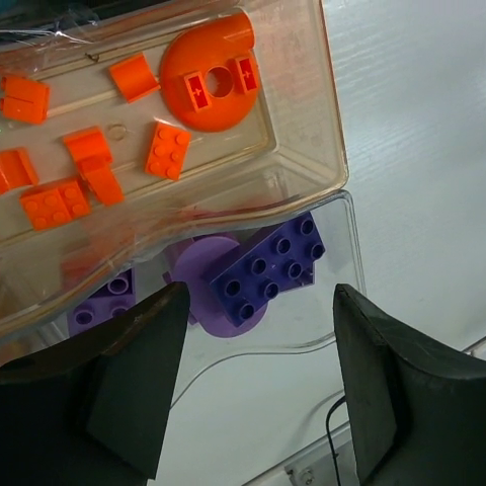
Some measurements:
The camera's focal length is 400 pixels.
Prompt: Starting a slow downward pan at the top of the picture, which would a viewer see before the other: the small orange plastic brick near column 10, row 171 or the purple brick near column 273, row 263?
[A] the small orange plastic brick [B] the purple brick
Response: [A] the small orange plastic brick

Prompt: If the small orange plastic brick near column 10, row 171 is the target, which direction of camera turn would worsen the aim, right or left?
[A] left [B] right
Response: [B] right

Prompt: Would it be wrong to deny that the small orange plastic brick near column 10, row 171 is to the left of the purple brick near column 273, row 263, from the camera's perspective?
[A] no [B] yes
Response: [B] yes

